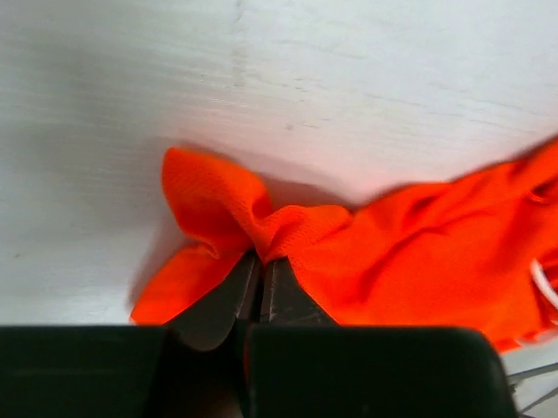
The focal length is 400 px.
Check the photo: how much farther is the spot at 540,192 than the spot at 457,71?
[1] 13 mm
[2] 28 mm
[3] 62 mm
[3]

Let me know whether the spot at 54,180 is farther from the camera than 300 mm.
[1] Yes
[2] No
[2]

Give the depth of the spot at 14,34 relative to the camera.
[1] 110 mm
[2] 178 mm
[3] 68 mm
[1]

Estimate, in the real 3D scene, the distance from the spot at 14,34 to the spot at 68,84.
18 mm

